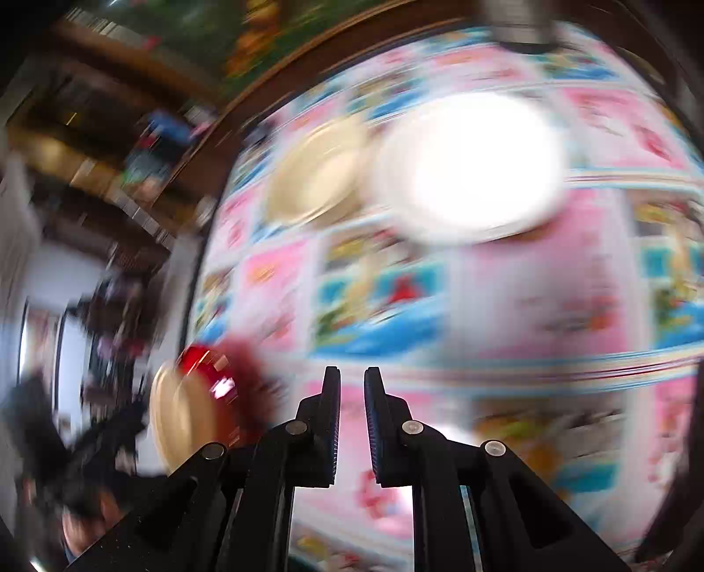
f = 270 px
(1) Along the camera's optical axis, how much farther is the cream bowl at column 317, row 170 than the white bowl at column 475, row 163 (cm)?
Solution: 11.9 centimeters
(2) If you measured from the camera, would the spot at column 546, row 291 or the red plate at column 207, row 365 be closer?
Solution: The spot at column 546, row 291
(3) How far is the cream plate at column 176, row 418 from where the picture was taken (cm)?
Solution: 28.9 centimeters
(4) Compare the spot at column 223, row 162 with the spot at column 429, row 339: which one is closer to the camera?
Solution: The spot at column 429, row 339
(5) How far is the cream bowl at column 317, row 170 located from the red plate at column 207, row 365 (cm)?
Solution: 28.5 centimeters
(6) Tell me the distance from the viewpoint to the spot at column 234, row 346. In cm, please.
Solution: 33.3 centimeters
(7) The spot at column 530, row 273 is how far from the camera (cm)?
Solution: 15.9 centimeters
